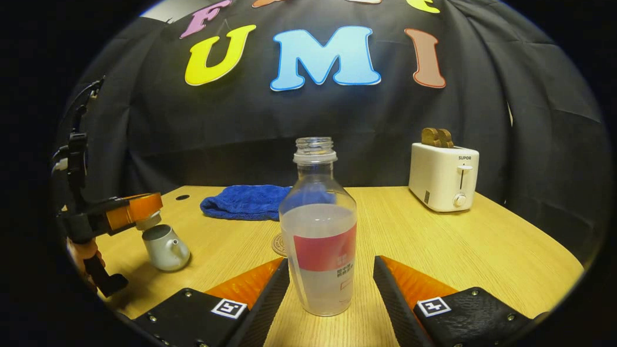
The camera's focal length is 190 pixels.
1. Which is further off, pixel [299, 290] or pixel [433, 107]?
pixel [433, 107]
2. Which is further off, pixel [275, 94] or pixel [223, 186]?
pixel [223, 186]
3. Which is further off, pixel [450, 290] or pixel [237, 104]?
pixel [237, 104]
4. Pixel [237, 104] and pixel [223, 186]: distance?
0.343 m
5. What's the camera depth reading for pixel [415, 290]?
0.073 m
